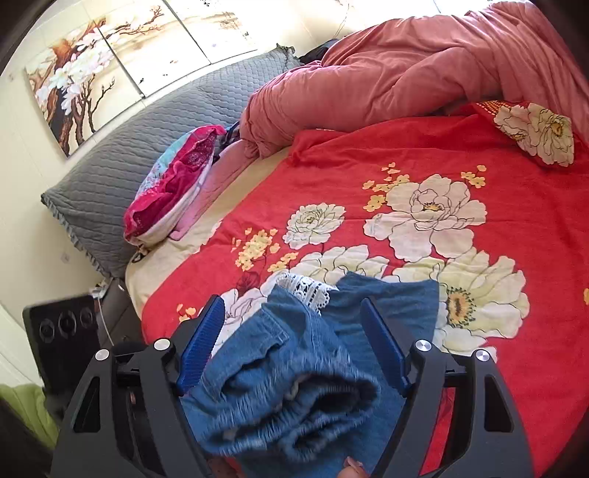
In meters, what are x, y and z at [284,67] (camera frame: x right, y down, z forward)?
(-0.063, -1.468, 1.484)

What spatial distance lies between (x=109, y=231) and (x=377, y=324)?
115.7 centimetres

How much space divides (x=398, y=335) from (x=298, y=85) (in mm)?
674

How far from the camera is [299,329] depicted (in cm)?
18.7

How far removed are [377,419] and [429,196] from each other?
0.931 ft

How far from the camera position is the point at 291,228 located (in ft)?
1.308

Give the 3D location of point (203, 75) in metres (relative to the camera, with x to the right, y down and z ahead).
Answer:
(-0.645, -1.205, 1.217)

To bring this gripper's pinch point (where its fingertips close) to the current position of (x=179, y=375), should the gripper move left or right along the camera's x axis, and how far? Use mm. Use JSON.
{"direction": "left", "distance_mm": 40}

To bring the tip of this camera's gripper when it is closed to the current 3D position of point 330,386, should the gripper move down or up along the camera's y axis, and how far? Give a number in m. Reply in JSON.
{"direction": "down", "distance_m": 0.063}

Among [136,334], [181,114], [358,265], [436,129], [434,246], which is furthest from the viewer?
[181,114]

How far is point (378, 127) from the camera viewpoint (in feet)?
1.390

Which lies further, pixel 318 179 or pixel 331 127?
pixel 331 127

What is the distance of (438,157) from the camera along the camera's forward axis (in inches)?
12.53

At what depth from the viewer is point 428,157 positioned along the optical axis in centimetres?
33.1

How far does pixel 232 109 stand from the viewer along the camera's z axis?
1229 mm

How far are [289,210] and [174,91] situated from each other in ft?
4.287

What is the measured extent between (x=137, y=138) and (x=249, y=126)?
65.9 centimetres

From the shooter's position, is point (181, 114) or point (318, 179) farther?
point (181, 114)

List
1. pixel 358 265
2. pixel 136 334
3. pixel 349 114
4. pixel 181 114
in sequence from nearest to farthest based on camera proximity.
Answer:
pixel 358 265
pixel 349 114
pixel 136 334
pixel 181 114

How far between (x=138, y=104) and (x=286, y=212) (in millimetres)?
1340

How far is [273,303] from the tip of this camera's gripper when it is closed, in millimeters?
100

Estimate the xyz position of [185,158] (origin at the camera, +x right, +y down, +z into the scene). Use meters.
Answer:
(-0.447, -0.350, 0.828)

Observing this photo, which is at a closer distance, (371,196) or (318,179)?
(371,196)

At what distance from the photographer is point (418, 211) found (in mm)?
270

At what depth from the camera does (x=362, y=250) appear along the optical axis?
0.277 metres

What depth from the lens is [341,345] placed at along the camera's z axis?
16.4cm

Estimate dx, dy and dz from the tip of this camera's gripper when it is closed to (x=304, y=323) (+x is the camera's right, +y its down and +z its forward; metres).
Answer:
(0.009, 0.034, 0.058)
